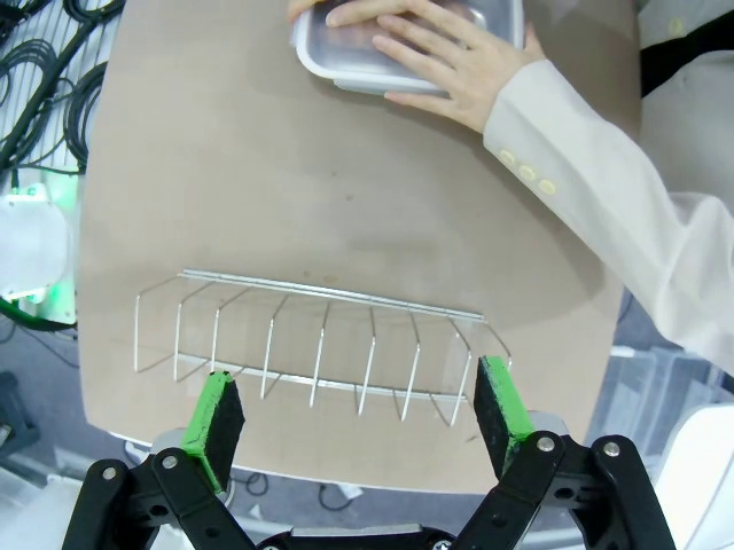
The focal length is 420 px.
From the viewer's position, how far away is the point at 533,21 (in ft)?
1.172

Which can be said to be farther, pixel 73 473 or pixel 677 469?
pixel 73 473

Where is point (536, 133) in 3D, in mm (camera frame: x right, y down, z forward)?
(121, -108, 268)

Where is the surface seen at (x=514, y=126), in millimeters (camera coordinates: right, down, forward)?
(107, -115, 277)

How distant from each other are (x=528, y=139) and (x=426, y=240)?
14.4 centimetres

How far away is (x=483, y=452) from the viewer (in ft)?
1.385

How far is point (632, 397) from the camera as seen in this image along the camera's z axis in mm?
1274

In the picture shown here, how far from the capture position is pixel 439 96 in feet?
1.065

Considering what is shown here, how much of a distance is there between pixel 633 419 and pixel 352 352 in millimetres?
1396

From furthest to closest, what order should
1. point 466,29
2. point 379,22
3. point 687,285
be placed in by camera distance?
point 379,22 → point 466,29 → point 687,285

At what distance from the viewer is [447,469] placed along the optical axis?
1.392 ft

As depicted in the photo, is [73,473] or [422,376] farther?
[73,473]

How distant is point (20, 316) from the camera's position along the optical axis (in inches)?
19.06

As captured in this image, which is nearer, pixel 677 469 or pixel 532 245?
pixel 532 245

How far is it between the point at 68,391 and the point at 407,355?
1578 mm

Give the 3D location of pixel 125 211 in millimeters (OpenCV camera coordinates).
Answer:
(-249, -76, 379)

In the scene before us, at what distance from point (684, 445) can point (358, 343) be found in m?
0.492

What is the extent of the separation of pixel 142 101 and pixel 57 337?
1398 mm

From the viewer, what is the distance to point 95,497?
0.240 feet

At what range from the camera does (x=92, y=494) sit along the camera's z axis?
74mm

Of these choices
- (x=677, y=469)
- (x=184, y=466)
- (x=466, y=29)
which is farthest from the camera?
(x=677, y=469)

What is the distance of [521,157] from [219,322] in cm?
31.2

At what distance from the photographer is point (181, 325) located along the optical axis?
1.302 feet
